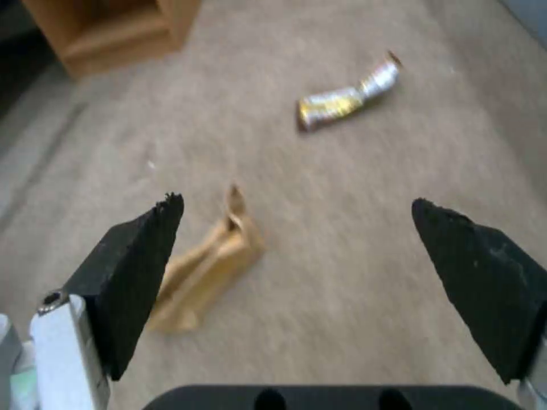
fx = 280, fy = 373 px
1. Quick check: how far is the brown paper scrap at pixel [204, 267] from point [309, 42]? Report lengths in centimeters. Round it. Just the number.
53
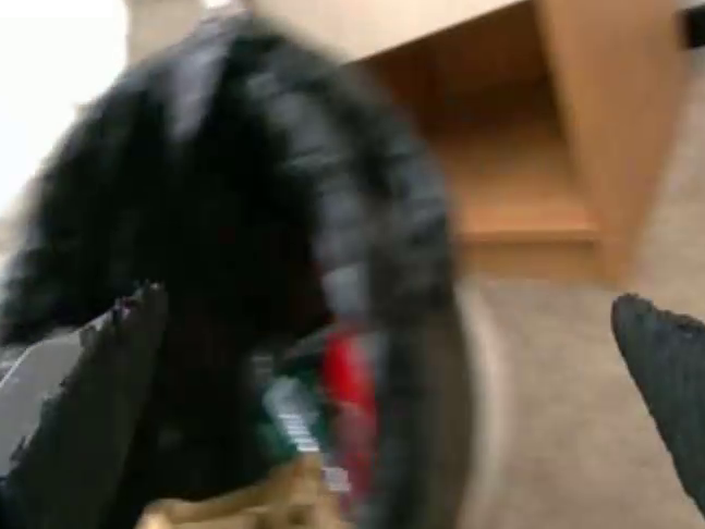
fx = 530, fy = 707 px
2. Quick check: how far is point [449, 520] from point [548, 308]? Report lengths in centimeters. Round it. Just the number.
48
